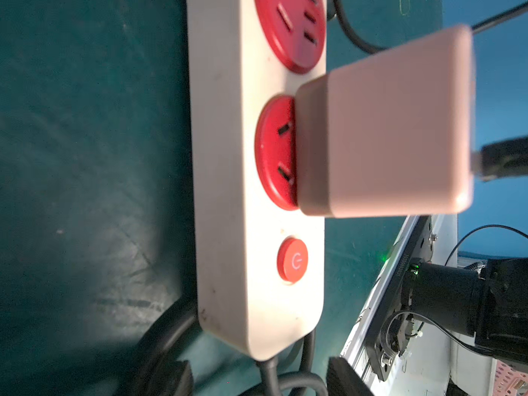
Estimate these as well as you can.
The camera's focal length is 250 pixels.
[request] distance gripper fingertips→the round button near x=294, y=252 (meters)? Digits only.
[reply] 0.040
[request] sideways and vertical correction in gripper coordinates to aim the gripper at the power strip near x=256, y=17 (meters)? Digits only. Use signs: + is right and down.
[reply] -0.001, -0.102
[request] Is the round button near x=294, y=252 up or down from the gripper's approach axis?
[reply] up
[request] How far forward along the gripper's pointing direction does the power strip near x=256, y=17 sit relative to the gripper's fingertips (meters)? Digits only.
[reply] 0.027
